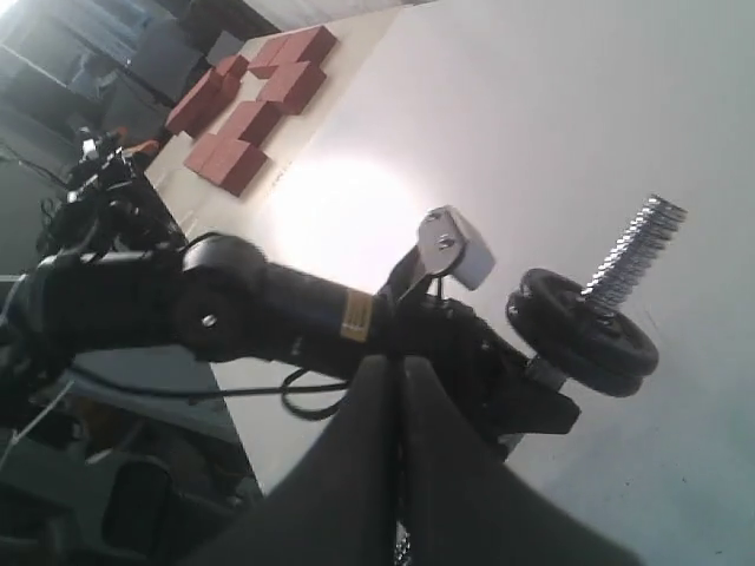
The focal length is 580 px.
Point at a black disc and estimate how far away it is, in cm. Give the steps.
Pixel: (604, 350)
Endpoints: (558, 366), (596, 312)
Size in the image = √((596 - 558)² + (366 - 312)²) = 66 px
Real size ≈ 3.3 cm
Depth = focal length × real size / size in the image = 580 × 3.3 / 66 = 29.0 cm
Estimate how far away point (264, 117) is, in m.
1.454
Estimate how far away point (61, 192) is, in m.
1.508
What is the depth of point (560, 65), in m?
0.665
